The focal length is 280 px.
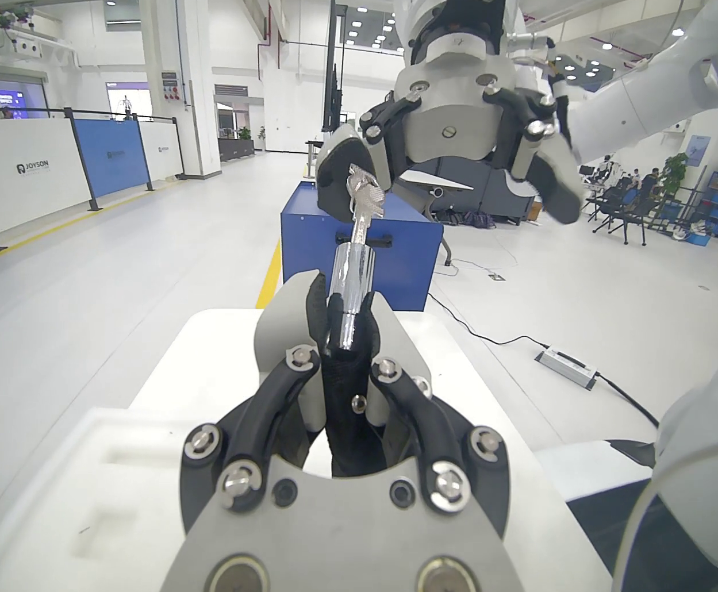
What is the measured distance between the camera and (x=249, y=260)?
2.318 meters

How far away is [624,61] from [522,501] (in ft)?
27.494

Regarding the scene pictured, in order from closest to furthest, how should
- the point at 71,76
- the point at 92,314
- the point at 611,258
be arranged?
the point at 92,314 < the point at 611,258 < the point at 71,76

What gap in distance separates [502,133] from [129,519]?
457mm

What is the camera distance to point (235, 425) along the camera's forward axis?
0.074 metres

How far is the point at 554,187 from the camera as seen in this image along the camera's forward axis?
0.138 meters

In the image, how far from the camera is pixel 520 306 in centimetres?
214.0

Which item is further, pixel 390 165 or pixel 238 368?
pixel 238 368

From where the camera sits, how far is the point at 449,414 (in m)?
0.082

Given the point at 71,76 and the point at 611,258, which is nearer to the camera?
the point at 611,258

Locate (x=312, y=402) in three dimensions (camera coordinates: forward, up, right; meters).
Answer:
(0.088, -0.035, -0.015)

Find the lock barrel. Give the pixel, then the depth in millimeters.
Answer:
(352, 279), 122 millimeters

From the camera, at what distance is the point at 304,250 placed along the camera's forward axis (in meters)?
0.687

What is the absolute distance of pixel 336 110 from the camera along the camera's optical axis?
2.282 meters

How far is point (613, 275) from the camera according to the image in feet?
9.438

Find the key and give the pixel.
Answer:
[368, 192]

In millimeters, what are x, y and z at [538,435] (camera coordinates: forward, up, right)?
(1139, -587, 758)

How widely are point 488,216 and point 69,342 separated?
16.015ft

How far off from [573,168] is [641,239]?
244.42 inches
